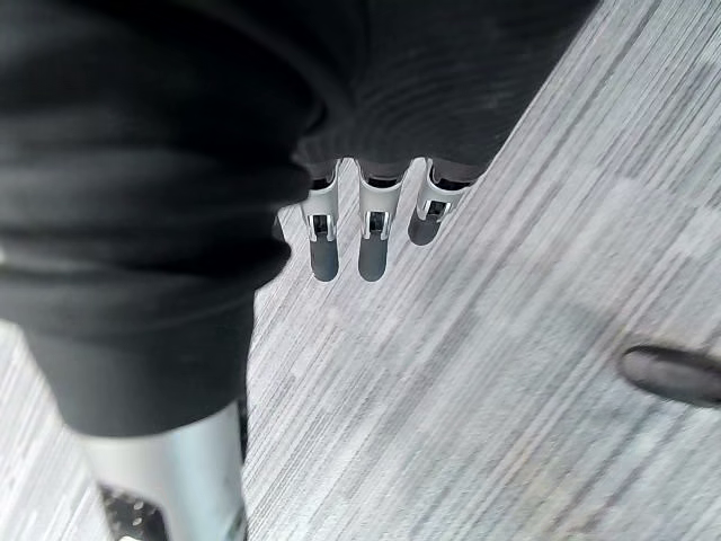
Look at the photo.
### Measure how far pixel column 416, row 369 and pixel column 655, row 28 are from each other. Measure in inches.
23.8 inches

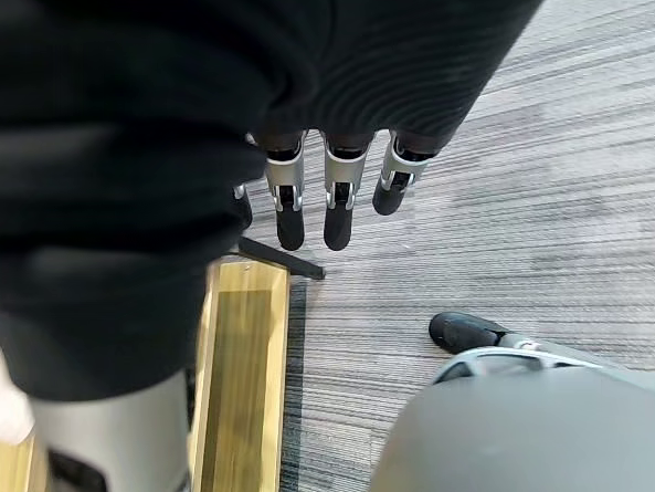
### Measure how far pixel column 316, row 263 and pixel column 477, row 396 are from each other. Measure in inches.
21.0 inches

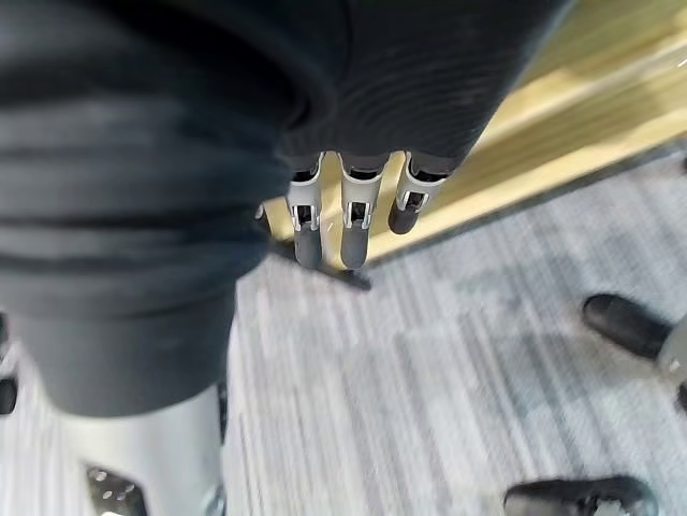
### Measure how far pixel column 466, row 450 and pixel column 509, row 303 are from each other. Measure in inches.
9.6 inches

